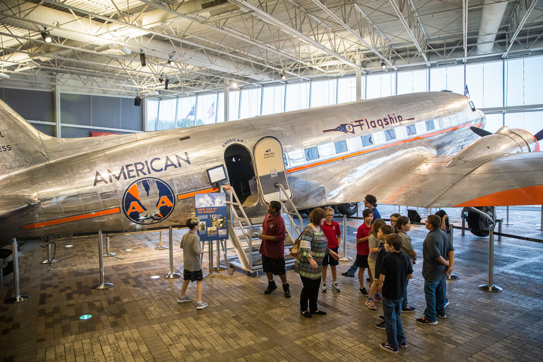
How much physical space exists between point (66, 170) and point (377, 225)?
6707 millimetres

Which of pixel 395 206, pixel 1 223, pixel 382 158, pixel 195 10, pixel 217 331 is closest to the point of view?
pixel 217 331

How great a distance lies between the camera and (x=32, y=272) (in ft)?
33.3

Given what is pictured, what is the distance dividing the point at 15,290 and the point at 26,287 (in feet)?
3.30

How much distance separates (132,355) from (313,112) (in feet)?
28.9

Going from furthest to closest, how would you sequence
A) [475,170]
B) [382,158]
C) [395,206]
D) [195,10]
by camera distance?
[395,206]
[195,10]
[382,158]
[475,170]

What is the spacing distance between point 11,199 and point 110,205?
72.4 inches

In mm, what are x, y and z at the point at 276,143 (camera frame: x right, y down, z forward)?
(126, -1049, 10727)

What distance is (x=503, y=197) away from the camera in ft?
28.7

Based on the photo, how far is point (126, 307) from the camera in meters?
7.57

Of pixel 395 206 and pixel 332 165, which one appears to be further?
pixel 395 206

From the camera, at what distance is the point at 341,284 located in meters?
8.73

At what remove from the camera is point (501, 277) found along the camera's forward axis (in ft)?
30.2

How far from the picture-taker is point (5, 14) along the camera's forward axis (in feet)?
56.5

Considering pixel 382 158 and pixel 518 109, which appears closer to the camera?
pixel 382 158

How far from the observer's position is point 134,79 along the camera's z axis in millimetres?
39719

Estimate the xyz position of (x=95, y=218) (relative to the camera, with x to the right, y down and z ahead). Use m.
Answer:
(-3.88, 0.82, 8.49)

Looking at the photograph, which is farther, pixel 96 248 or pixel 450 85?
pixel 450 85

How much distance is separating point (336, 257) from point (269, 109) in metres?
30.0

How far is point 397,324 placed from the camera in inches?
226

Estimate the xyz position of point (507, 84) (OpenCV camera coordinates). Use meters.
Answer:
(15.81, -6.46, 25.77)

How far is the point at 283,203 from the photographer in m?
10.8

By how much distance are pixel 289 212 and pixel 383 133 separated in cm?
472
